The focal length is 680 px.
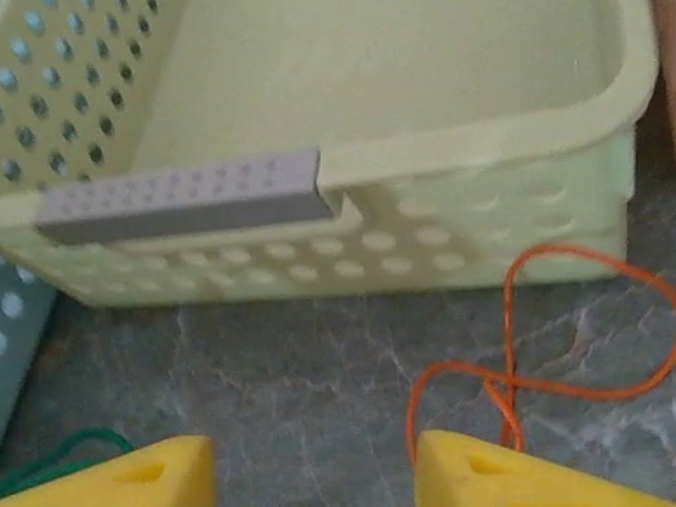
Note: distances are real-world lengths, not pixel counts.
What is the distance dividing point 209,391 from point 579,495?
6.67 inches

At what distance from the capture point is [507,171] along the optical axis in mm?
141

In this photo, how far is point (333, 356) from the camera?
216mm

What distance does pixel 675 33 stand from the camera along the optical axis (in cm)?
13.9

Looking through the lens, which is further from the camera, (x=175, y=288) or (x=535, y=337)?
(x=175, y=288)

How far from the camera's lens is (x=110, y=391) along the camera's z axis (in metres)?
0.244

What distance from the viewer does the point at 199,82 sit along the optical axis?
0.301m

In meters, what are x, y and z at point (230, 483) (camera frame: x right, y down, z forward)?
(-0.033, 0.069, 0.209)

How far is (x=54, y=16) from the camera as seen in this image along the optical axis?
25.8cm

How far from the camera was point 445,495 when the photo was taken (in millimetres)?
77

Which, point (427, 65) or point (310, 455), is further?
point (427, 65)

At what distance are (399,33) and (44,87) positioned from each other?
0.457ft

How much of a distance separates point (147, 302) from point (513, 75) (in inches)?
5.98

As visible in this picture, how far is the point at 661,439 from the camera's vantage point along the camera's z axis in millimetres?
170

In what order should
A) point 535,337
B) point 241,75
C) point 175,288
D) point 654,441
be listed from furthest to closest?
1. point 241,75
2. point 175,288
3. point 535,337
4. point 654,441

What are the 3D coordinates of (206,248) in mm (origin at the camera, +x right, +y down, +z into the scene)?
(-37, -2, 193)

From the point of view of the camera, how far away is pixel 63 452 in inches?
9.41

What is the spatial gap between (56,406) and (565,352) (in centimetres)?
17.9

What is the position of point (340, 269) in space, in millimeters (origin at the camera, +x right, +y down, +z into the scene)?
(1, 4, 199)

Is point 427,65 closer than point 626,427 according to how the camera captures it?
No

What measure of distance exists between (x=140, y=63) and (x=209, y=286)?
0.133 m

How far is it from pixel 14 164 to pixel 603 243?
19.6 cm

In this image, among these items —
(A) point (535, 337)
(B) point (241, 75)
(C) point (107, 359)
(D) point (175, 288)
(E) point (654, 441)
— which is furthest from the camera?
(B) point (241, 75)
